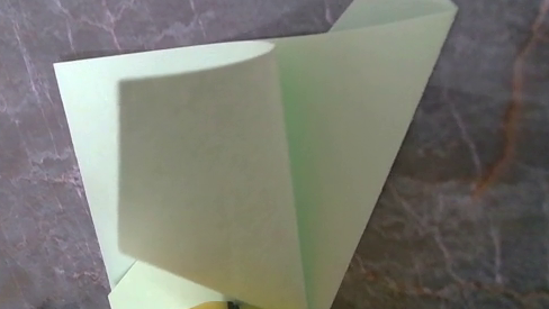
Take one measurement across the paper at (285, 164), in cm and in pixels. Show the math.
Actual size ≈ 4.8 cm
Edge pixels: (245, 41), (331, 303)
Apparent size = √((331 − 245)² + (303 − 41)²) = 276 px
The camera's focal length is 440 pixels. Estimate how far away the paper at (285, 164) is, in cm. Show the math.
Depth = focal length × actual size / apparent size = 440 × 4.8 / 276 = 7.7 cm
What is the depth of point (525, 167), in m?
0.053
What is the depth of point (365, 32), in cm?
5.9
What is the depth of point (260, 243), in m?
0.081
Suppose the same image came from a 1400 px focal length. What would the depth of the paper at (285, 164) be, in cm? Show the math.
Depth = focal length × actual size / apparent size = 1400 × 4.8 / 276 = 24.3 cm
